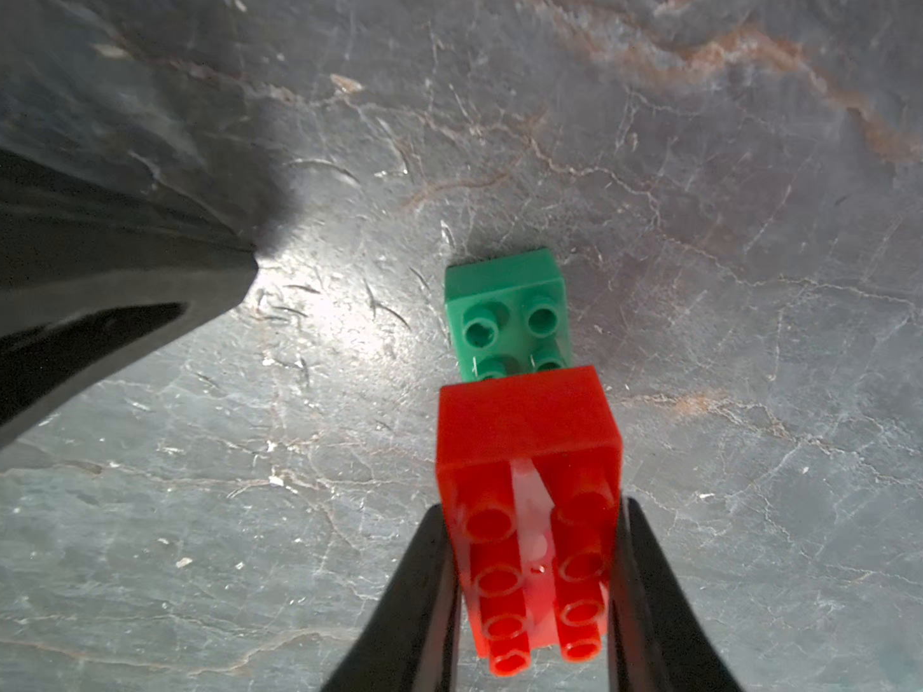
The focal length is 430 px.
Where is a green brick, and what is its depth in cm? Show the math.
Pixel: (505, 298)
Edge pixels: (449, 324), (566, 306)
Span in the image = √((566 − 449)² + (324 − 306)²) = 118 px
Real span ≈ 3.1 cm
Depth = focal length × real span ÷ span in the image = 430 × 3.1 ÷ 118 = 11.3 cm
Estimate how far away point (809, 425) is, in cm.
18.2
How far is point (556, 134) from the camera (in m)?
0.112
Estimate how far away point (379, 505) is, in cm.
16.4
